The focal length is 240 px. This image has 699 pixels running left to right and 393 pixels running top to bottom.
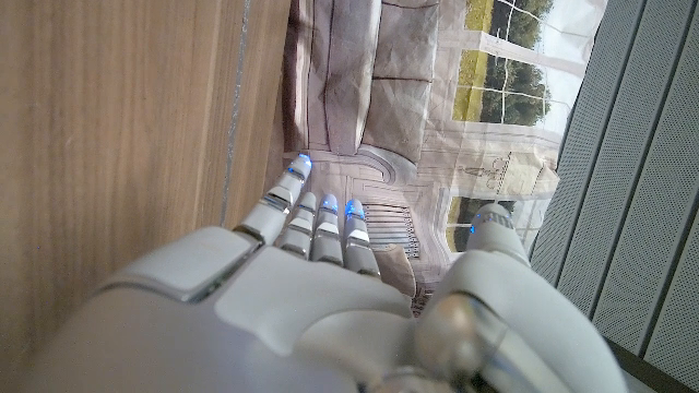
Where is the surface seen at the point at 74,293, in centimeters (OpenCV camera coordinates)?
(-16.9, 4.9, 14.7)

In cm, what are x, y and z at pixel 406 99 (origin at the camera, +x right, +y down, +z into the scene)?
(13.3, -24.6, 61.4)

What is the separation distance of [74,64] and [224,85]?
0.187 metres

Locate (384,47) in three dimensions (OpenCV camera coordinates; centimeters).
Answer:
(7.8, -37.1, 61.8)

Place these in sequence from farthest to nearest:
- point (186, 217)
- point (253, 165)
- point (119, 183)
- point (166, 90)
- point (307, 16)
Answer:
1. point (307, 16)
2. point (253, 165)
3. point (186, 217)
4. point (166, 90)
5. point (119, 183)

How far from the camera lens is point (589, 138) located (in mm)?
1262

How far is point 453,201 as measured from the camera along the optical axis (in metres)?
0.694

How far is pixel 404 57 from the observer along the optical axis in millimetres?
599

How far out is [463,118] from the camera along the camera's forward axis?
61.3cm

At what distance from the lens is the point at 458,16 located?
1.915 ft

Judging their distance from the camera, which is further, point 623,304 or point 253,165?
point 623,304

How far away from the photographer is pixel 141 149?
18.0 cm

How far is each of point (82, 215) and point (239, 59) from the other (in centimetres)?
26.5

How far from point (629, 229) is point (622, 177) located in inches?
9.21

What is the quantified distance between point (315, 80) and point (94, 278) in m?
0.575

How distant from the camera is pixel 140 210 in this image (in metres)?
0.190

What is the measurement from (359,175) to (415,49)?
314 millimetres

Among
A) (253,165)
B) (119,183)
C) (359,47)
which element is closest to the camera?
(119,183)

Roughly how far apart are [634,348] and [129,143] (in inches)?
66.14

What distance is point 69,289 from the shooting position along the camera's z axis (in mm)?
143

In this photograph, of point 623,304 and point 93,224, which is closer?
point 93,224

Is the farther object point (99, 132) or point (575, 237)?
point (575, 237)

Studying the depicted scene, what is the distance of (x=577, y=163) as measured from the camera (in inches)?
50.42
